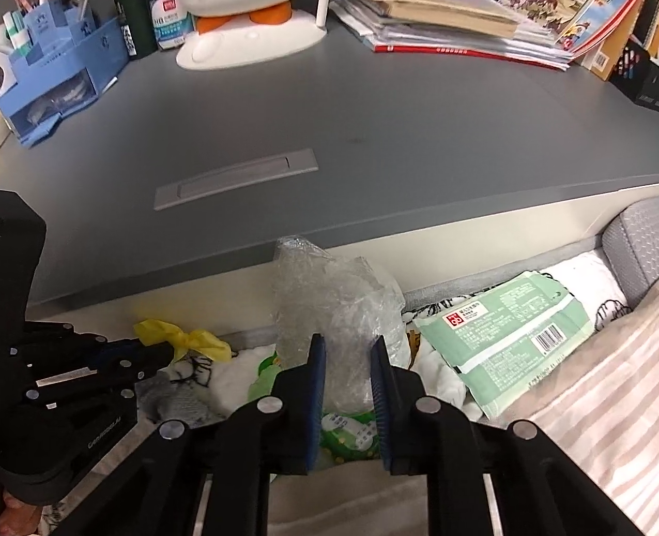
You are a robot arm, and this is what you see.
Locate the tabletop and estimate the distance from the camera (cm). column 399, row 140, 18.6 cm
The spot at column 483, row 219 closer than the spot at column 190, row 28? yep
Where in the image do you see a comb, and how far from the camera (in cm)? not in this picture
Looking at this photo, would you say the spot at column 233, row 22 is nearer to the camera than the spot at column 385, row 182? nope
